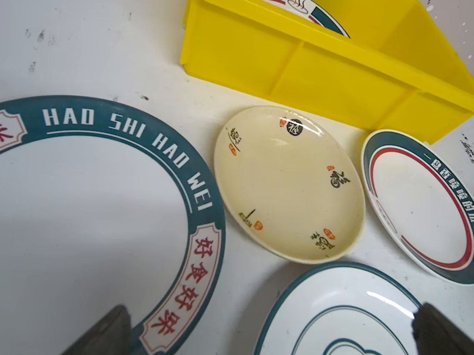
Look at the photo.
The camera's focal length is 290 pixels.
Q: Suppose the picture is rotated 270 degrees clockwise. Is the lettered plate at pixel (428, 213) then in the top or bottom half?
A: Top.
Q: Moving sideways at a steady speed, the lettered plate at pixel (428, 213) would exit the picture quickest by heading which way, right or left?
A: Right.
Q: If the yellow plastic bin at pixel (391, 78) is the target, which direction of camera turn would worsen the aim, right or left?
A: Left.
